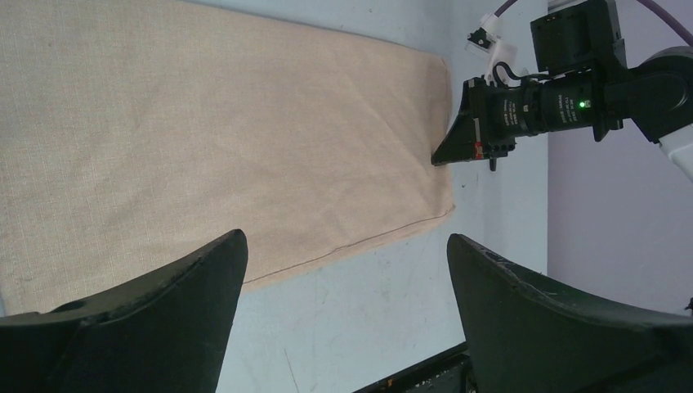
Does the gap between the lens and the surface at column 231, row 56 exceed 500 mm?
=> no
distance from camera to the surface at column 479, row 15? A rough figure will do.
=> 601 mm
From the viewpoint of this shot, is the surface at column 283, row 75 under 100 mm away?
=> no
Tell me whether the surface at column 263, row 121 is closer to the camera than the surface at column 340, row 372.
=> yes
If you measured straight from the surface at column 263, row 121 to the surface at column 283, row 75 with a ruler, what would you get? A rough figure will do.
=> 53 mm
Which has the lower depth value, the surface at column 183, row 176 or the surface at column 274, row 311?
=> the surface at column 183, row 176
